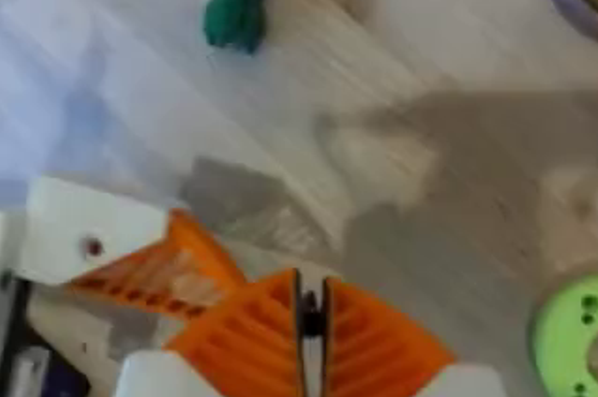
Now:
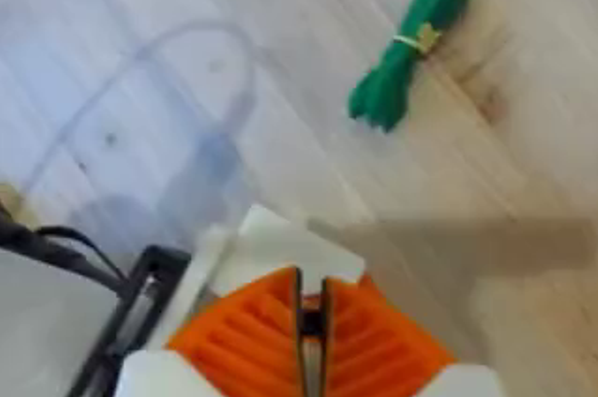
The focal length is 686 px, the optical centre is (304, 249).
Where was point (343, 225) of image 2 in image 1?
[232, 159]
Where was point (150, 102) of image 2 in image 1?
[8, 72]
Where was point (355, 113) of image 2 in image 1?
[213, 39]
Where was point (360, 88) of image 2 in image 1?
[212, 11]
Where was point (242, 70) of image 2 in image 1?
[91, 18]
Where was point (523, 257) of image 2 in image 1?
[423, 160]
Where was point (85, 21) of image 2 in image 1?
out of view
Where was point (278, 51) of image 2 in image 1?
out of view
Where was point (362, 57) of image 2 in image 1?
out of view
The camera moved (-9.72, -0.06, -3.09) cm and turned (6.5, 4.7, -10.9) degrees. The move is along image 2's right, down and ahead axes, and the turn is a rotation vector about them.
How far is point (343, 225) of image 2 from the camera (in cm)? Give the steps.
Same point in image 1: (232, 159)
Lens distortion: small
Corrected for the turn = (232, 159) rotated by (-6.5, -4.7, 10.9) degrees = (187, 219)
Disparity in x = 187 - 343 = -156 px
Pixels from centre = 187 - 304 = -117 px
Depth = (focal length * move right - pixels from centre * move ahead) / disparity = (686 * (-9.72) - (-117) * (-3.09)) / (-156) = (-6667.92 - 361.53) / (-156) = -7029.45 / (-156) = 45.1 cm
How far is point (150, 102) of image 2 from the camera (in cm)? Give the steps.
Same point in image 1: (8, 72)
Lens distortion: small
Corrected for the turn = (8, 72) rotated by (-6.5, -4.7, 10.9) degrees = (-19, 89)
Disparity in x = -19 - 150 = -169 px
Pixels from centre = -19 - 304 = -323 px
Depth = (focal length * move right - pixels from centre * move ahead) / disparity = (686 * (-9.72) - (-323) * (-3.09)) / (-169) = (-6667.92 - 998.07) / (-169) = -7665.99 / (-169) = 45.4 cm
